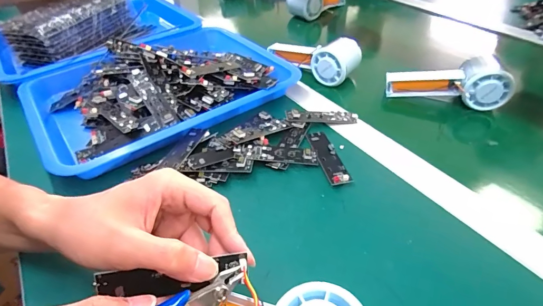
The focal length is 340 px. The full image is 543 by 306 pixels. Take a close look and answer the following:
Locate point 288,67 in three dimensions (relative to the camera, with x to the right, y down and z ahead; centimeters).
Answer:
(2.5, -12.4, 49.6)

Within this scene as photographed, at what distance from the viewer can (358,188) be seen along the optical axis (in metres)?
0.35

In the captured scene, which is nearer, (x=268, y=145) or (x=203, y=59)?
(x=268, y=145)

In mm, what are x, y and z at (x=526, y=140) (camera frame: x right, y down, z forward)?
(334, -17, 449)

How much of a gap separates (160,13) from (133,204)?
630 mm

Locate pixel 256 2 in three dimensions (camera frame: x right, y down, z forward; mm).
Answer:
(-43, -434, 991)

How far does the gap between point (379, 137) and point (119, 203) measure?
0.30 meters

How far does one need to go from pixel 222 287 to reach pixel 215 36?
49.5 centimetres

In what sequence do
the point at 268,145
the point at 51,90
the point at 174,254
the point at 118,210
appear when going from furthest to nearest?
the point at 51,90 > the point at 268,145 > the point at 118,210 > the point at 174,254

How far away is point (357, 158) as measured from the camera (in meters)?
0.39

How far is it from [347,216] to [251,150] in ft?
0.41

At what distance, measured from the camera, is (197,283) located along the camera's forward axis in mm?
207

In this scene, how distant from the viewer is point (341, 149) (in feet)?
1.32

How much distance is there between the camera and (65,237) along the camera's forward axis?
0.21 meters

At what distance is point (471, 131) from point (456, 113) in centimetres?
3.2

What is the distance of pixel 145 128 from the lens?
15.42 inches

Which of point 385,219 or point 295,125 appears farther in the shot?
point 295,125

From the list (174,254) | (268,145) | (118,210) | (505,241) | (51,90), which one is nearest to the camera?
(174,254)

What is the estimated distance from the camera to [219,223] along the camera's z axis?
0.23 metres

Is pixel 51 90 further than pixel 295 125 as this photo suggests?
Yes

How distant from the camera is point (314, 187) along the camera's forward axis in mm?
355

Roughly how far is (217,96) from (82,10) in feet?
1.10

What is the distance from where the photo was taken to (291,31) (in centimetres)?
74.3
